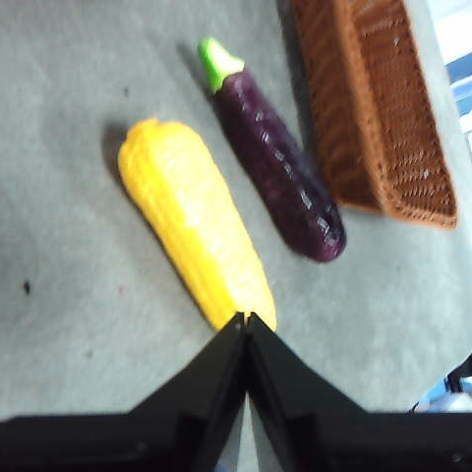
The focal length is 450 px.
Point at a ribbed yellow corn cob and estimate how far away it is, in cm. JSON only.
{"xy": [173, 179], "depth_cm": 20.9}
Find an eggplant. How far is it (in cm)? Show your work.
Position in the image: (300, 204)
Edge pixels: (208, 38), (331, 259)
Span in pixels = √((331 − 208)² + (259 − 38)²) = 253 px
Physical span ≈ 16.5 cm
Distance from the camera = focal length × physical span ÷ span in pixels = 450 × 16.5 ÷ 253 = 29.3 cm
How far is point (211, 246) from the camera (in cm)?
22.1
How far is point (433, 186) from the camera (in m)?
0.494
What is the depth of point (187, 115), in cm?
28.0
